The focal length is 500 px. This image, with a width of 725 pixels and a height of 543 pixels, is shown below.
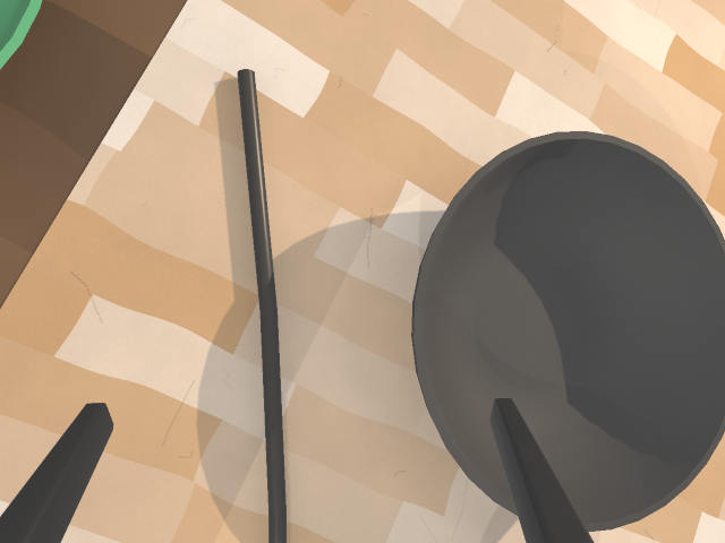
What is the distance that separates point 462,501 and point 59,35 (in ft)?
0.80

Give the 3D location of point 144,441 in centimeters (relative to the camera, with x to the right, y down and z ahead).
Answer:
(-7.9, 6.2, 18.2)

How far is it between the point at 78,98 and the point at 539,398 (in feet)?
0.73

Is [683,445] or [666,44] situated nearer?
[683,445]

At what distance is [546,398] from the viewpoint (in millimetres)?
226

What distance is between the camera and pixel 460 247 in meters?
0.21

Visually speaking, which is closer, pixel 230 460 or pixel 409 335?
pixel 230 460

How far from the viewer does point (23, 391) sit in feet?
0.56

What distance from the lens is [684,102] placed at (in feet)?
0.88

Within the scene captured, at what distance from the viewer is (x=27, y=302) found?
174mm

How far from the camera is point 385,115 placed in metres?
0.22

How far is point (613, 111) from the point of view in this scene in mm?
253

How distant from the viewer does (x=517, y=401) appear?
0.22 meters

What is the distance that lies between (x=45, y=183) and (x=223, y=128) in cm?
6.6

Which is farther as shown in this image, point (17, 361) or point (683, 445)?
point (683, 445)

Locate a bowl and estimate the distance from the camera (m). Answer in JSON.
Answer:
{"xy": [578, 322], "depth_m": 0.234}

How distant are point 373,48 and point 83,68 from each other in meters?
0.12

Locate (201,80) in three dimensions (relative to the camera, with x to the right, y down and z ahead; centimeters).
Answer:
(-6.3, -7.5, 19.6)
